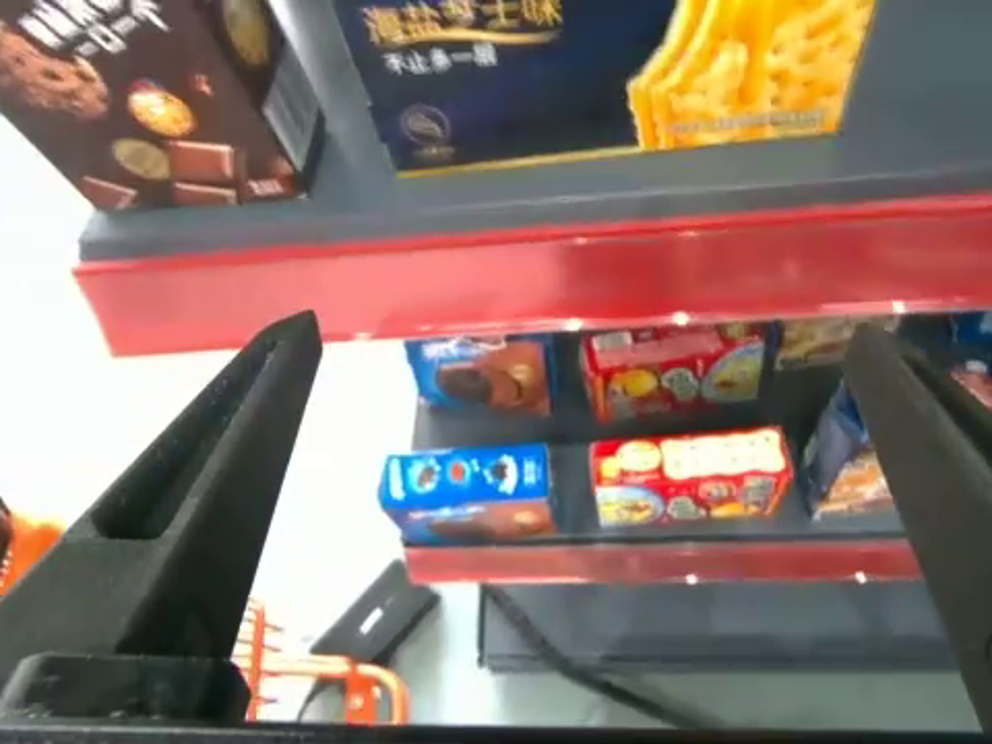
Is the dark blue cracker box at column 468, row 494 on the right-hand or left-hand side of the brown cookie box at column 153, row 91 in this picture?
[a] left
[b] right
[b] right
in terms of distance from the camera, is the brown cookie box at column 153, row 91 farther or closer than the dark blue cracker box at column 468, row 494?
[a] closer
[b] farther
[a] closer
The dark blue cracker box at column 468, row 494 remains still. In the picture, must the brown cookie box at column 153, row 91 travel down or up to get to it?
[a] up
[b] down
[b] down
